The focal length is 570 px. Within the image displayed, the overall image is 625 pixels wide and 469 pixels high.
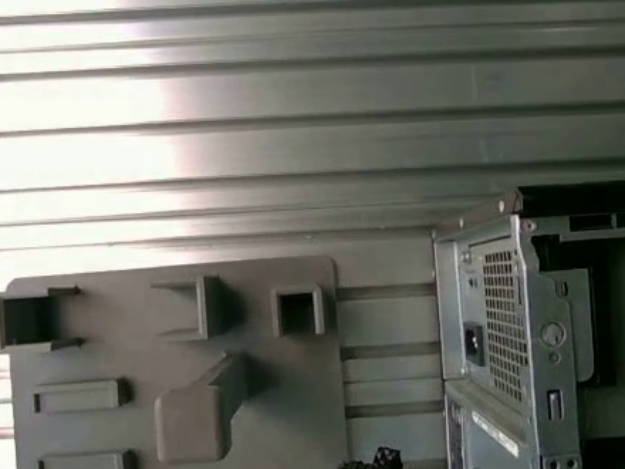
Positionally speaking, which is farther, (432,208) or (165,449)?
(432,208)

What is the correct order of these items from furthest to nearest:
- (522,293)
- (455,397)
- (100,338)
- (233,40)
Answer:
1. (233,40)
2. (100,338)
3. (455,397)
4. (522,293)

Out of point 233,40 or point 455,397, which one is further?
point 233,40

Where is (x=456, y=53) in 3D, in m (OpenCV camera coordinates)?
(0.099, -0.124, 0.391)

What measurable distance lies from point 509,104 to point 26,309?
34.5cm

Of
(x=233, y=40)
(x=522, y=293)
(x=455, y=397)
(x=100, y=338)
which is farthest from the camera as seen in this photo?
(x=233, y=40)

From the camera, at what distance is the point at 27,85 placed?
39.4 cm

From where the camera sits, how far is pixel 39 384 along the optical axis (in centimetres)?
36.6

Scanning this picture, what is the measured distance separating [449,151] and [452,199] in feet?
0.11

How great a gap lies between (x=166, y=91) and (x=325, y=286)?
0.17m

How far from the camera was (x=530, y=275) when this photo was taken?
0.687ft

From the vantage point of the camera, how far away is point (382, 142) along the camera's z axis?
0.39 m

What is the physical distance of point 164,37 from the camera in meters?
0.40

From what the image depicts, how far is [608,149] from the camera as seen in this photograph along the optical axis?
0.38m

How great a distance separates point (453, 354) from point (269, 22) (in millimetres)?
257

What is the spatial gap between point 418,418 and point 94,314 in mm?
226

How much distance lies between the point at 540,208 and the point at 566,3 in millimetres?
250

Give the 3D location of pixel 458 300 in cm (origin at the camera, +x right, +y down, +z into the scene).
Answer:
(9.5, 4.3, 36.3)

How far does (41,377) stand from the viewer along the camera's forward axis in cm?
36.8

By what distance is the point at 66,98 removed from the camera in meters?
0.39

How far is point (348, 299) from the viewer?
1.242ft

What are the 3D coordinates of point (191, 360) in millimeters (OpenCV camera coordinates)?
(-79, 83, 368)

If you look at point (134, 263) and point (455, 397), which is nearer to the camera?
point (455, 397)
